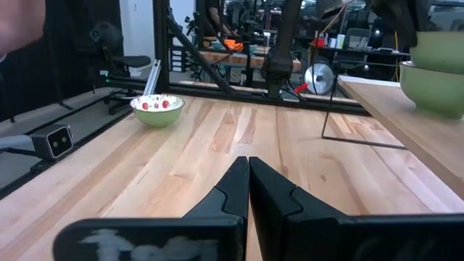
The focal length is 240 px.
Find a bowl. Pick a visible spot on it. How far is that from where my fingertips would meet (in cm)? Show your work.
Where the fingertips would meet: pixel (254, 171), depth ≈ 10.9 cm
Bowl: pixel (148, 112), depth ≈ 49.5 cm
Forward = object depth - fingertip depth = 49.5 - 10.9 = 38.6 cm
Right of the fingertips ≈ -18.4 cm
Down from the fingertips ≈ -5.7 cm
Total distance = √(forward² + right² + down²) = √(38.6² + (-18.4)² + (-5.7)²) = 43.1 cm
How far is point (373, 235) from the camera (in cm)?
3.4
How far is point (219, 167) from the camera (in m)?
0.417
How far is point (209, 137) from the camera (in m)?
0.519
